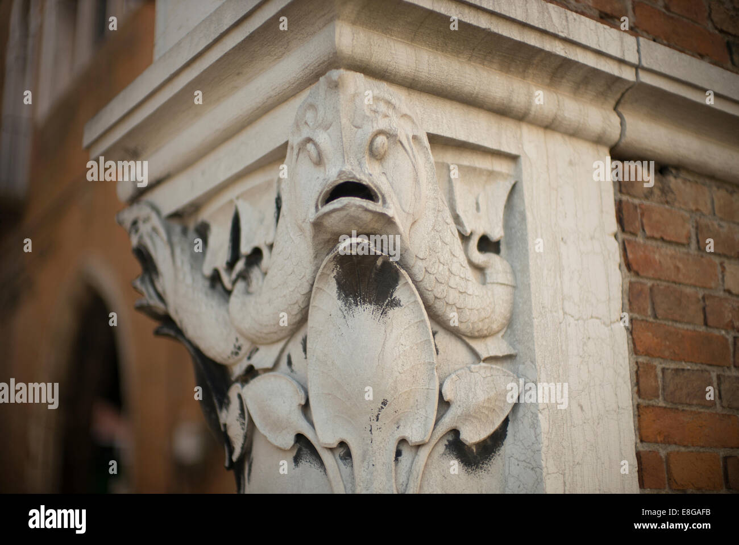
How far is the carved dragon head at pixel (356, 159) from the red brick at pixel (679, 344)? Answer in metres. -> 0.71
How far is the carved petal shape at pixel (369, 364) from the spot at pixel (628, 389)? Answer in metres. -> 0.48
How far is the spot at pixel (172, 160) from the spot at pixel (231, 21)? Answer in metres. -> 0.37
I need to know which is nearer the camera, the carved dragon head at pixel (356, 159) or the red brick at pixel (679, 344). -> carved dragon head
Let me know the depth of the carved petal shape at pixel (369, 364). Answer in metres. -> 1.60
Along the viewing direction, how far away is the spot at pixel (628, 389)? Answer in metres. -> 1.80
